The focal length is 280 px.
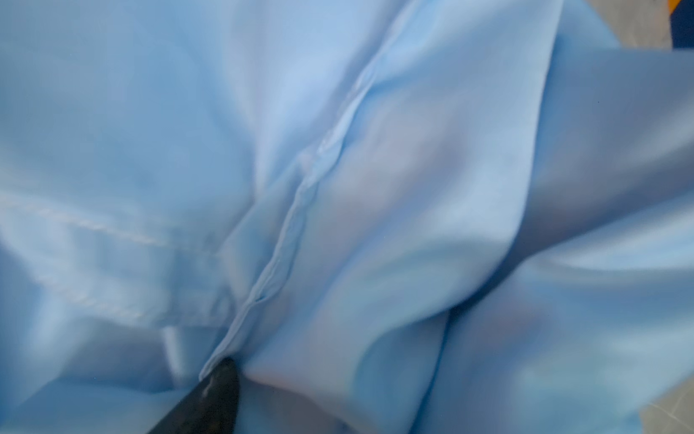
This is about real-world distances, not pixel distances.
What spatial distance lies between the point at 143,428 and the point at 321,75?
118 millimetres

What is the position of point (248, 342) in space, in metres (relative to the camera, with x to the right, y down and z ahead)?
(-0.035, 0.041, 0.102)

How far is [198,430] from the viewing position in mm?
75

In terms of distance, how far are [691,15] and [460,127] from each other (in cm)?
35.8

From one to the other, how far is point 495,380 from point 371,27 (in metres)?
0.106

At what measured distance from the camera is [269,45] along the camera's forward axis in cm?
9.5

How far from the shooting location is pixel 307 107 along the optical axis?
95 millimetres

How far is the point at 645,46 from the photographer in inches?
7.95

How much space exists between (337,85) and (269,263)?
62 millimetres

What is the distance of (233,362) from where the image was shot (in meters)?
0.096

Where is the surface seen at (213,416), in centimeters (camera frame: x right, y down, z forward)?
(-3.7, 5.2, 8.2)

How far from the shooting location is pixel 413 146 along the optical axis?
0.083 metres

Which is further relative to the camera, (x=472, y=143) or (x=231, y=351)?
(x=231, y=351)

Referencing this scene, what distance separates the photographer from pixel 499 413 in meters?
0.068

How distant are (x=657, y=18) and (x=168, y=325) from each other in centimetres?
36.3

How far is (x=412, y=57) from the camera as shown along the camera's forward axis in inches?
3.51

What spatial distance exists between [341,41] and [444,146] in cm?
4.8

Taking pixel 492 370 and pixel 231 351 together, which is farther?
pixel 231 351

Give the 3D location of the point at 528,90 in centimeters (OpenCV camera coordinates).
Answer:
(5.0, -3.3, 7.6)

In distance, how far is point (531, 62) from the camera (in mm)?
76
